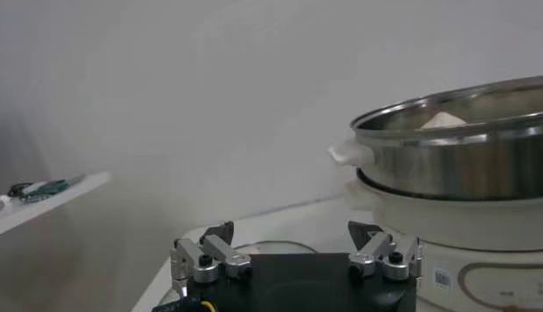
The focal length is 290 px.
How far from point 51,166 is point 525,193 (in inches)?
37.60

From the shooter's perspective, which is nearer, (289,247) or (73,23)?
(289,247)

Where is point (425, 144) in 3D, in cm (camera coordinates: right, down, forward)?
(14.9, -1.1, 27.6)

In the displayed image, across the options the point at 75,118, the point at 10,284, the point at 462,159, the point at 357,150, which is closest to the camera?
the point at 462,159

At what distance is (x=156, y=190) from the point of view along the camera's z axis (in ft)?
2.486

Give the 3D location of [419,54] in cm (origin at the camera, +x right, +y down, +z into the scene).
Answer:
(33.4, -22.9, 64.6)

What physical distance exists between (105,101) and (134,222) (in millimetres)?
326

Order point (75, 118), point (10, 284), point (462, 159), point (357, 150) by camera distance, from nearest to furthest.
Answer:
point (462, 159) < point (357, 150) < point (75, 118) < point (10, 284)

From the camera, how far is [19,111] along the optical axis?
735 millimetres

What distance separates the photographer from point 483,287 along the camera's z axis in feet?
0.911

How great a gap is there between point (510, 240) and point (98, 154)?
0.833 metres

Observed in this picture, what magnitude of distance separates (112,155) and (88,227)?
0.224 meters

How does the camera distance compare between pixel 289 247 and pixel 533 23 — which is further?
pixel 533 23

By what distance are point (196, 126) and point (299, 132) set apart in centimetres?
25.4

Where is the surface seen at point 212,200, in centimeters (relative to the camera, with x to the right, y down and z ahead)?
(-15.4, 11.8, 75.5)

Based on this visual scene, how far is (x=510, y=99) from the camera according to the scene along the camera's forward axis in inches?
17.02

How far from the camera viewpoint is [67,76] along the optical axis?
70.9 cm

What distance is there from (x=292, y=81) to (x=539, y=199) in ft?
1.704

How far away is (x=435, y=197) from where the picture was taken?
0.287 m

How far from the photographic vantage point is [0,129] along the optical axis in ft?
2.457

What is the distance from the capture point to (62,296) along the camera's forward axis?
844 mm

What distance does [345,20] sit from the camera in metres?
0.642

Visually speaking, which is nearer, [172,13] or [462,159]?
[462,159]
